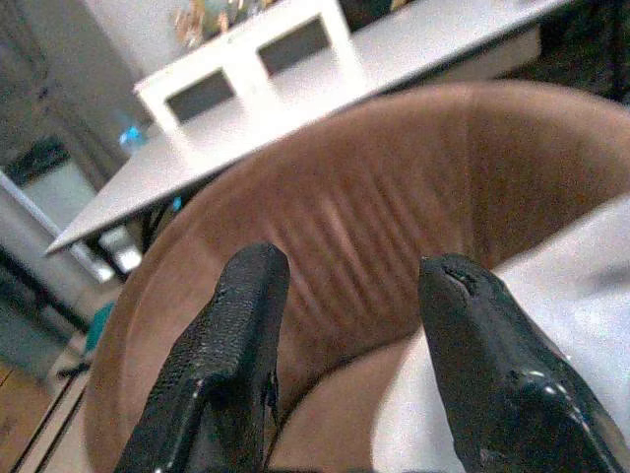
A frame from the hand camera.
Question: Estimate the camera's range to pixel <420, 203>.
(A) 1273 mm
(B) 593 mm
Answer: B

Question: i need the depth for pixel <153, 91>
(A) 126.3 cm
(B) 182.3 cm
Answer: A

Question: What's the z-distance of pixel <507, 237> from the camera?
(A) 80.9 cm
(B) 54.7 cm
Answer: B

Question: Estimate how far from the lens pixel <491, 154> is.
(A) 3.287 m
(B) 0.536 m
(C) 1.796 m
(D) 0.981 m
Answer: B

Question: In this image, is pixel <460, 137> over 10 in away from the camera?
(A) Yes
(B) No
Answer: A

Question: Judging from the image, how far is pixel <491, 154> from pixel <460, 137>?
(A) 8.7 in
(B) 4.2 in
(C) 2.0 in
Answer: C

